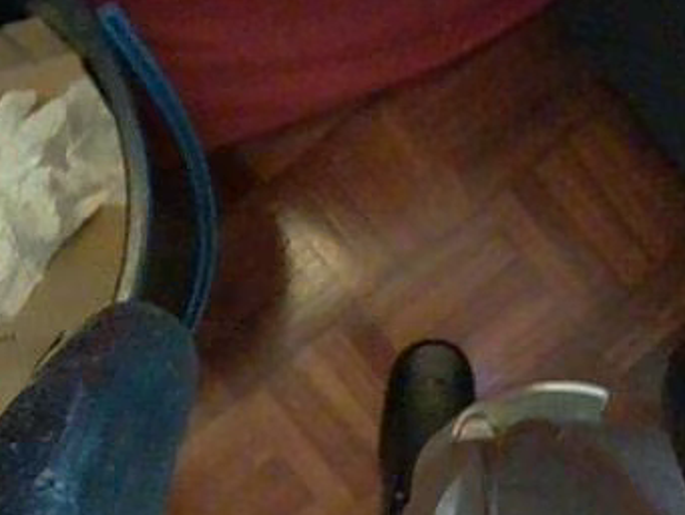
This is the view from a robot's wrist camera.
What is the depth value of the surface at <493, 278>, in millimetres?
Roughly 630 mm.
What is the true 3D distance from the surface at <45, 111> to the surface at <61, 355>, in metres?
Around 0.413 m.
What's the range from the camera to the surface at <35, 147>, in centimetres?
I'd say 46.0 cm.
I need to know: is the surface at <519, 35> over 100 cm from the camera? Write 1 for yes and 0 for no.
0
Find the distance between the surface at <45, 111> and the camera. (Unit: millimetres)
The depth is 459 mm.
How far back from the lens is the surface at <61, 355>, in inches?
3.2 in.
